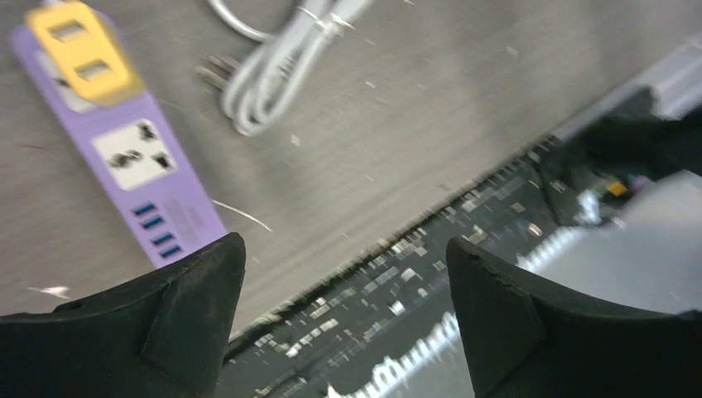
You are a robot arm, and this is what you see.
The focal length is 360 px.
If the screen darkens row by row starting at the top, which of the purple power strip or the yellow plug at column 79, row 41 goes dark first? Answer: The yellow plug.
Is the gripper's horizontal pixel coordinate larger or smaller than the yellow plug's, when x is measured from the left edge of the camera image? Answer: Larger.
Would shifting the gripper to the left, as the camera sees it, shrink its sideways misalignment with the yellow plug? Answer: Yes.
